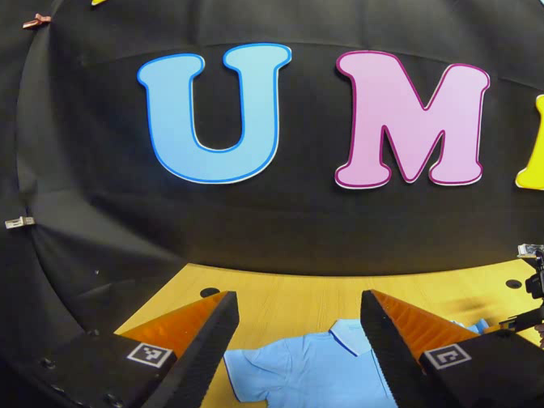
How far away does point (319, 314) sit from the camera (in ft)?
1.804

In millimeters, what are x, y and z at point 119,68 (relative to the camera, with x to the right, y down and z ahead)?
(-371, -337, 446)

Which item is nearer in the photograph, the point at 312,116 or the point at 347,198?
the point at 312,116

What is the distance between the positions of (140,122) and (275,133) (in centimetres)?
30.9

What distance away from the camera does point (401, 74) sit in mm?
386

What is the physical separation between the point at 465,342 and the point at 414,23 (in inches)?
22.90

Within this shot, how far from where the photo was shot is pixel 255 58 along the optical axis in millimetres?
410

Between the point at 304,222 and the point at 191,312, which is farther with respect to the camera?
the point at 304,222

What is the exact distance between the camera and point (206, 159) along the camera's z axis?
20.19 inches

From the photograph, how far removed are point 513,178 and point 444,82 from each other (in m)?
0.358

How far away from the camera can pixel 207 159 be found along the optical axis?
1.682 feet

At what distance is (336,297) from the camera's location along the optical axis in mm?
604

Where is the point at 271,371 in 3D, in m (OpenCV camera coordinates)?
(-0.013, 0.348, 0.378)

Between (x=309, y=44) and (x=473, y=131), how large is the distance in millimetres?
407

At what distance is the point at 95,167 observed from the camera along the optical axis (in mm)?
568

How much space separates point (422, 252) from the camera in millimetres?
580

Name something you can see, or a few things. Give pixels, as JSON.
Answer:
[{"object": "shirt", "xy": [311, 392]}]

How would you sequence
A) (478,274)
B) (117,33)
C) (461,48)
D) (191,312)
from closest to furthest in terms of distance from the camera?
(191,312), (461,48), (117,33), (478,274)
